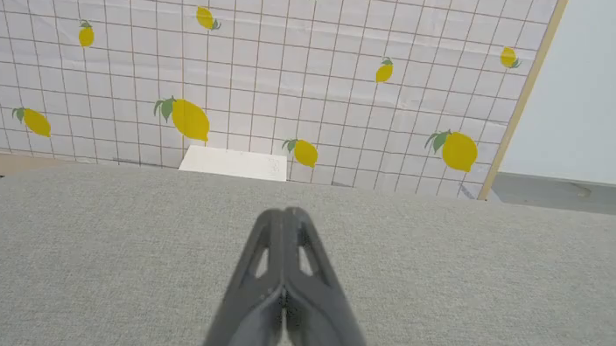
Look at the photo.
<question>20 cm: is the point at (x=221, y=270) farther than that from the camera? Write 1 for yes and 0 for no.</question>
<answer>1</answer>
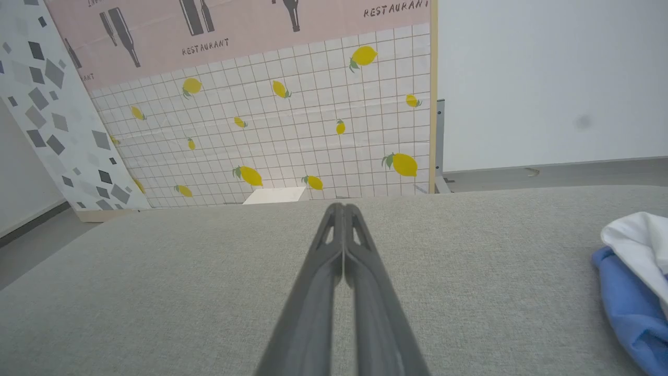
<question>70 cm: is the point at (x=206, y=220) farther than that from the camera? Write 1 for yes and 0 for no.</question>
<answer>0</answer>
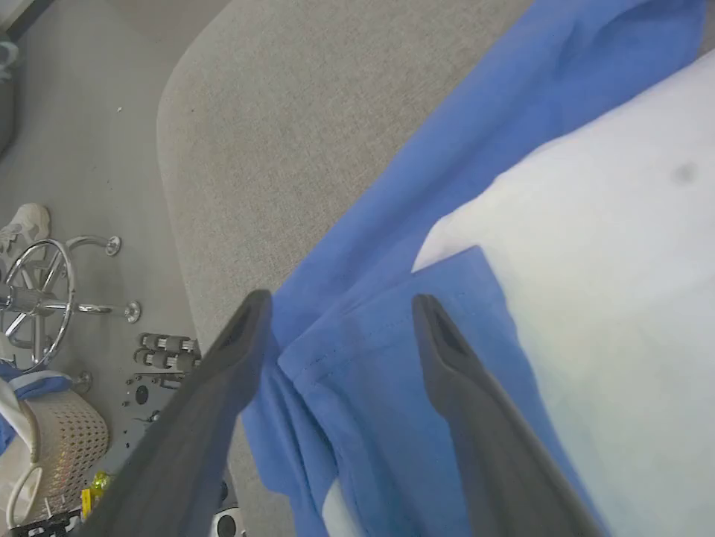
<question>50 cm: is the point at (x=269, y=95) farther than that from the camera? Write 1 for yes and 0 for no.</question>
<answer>0</answer>
